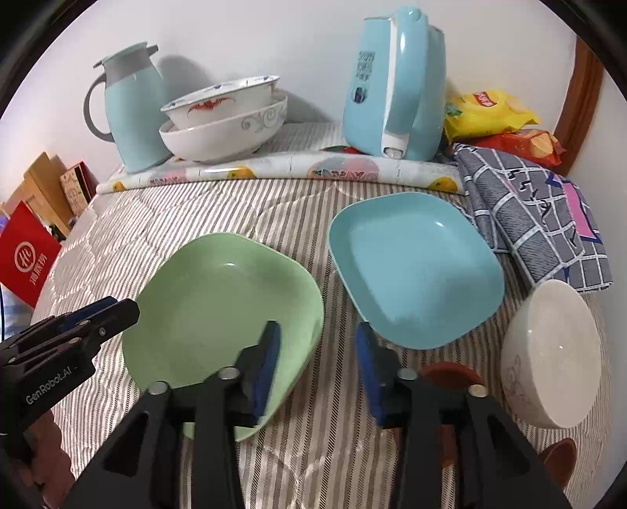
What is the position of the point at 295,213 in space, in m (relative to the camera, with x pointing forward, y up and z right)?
(0.246, 0.055, -0.024)

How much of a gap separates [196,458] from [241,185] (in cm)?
28.7

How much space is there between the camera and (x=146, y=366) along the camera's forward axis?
140 mm

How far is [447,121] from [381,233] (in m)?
0.23

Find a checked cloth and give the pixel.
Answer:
(528, 219)

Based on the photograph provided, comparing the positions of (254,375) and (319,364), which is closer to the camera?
(254,375)

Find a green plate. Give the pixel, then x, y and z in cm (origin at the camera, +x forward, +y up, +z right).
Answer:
[219, 305], at (18.4, -3.1, -8.1)

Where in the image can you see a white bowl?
[548, 352]

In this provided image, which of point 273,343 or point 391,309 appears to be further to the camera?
point 391,309

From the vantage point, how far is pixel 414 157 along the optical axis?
26.9cm

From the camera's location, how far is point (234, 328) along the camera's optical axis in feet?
0.57

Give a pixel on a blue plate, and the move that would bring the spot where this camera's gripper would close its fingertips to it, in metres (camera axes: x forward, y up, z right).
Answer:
(415,269), offset (0.068, 0.034, 0.082)

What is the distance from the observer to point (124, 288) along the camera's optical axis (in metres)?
0.20

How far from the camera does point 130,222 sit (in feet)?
0.84

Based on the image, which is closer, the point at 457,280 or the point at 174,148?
the point at 457,280

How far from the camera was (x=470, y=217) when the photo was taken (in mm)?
226

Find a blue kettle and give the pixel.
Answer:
(392, 82)

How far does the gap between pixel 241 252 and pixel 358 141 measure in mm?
216

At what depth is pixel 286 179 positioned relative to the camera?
0.915 ft

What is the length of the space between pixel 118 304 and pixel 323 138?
1.132 ft

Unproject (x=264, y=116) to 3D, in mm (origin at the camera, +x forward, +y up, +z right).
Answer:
(244, 182, -65)

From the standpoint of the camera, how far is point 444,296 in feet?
0.59
